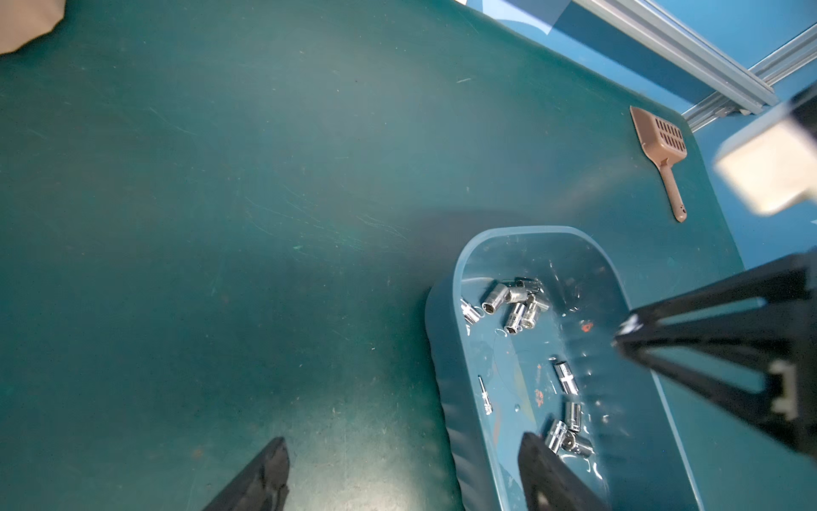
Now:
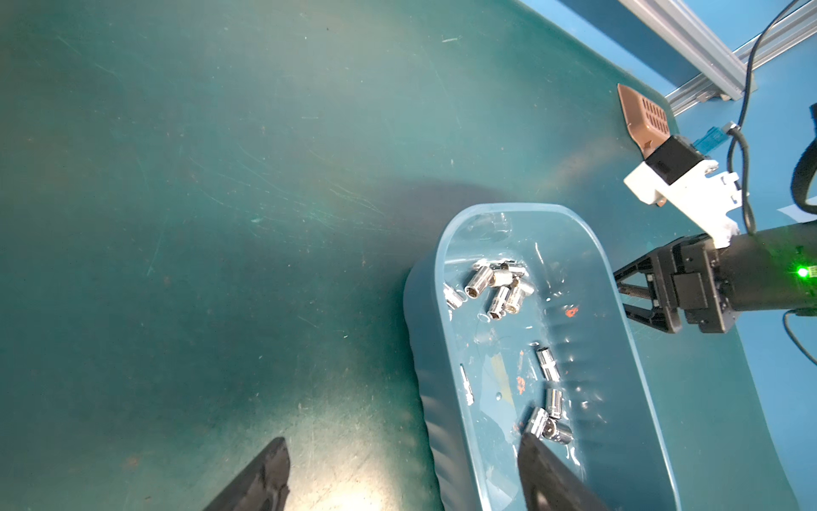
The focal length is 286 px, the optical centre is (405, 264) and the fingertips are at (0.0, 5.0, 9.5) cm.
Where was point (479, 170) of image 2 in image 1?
[494, 196]
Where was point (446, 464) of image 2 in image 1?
[467, 468]
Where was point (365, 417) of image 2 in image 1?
[391, 422]
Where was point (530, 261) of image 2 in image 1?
[545, 278]
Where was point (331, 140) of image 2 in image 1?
[360, 175]
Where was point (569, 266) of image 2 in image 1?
[584, 282]
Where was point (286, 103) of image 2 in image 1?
[321, 146]
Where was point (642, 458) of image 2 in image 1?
[664, 472]
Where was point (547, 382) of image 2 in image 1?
[566, 396]
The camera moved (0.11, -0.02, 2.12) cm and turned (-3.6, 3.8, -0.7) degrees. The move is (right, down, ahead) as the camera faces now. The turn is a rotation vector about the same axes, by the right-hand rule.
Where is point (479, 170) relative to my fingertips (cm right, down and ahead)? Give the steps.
In image 1: (494, 196)
Lens distortion: small
With the camera's turn undone = (494, 196) rotated by (3.6, -3.8, 0.7) degrees = (476, 179)
Disparity in y = 179 - 170 = 9 px, too small to triangulate
Depth by eye: about 26.0 cm
Right of the camera: about 6.8 cm
Down from the camera: about -8.0 cm
Offset = (right, down, depth) - fingertips = (6.8, -8.0, 26.0) - (0.0, 5.0, 9.5) = (6.8, -13.0, 16.5) cm
Would closing now pinch that exact spot? no
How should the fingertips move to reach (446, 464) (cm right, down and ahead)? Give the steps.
In image 1: (467, 468)
Lens distortion: small
With the camera's turn undone = (467, 468) rotated by (3.6, -3.8, 0.7) degrees = (443, 440)
Disparity in y = 440 - 464 = -24 px
Pixels from centre = 440 - 264 = 176 px
Depth = (focal length * move down - pixels from centre * move ahead) / disparity = (286 * (-0.02) - 176 * 2.12) / (-24) = (-5.72 - 373.12) / (-24) = -378.84 / (-24) = 15.8 cm
Right of the camera: about 2.3 cm
Down from the camera: about 10.3 cm
Offset = (right, down, depth) - fingertips = (2.3, 10.3, 15.8) - (0.0, 5.0, 9.5) = (2.3, 5.3, 6.3) cm
Would closing now pinch that exact spot? no
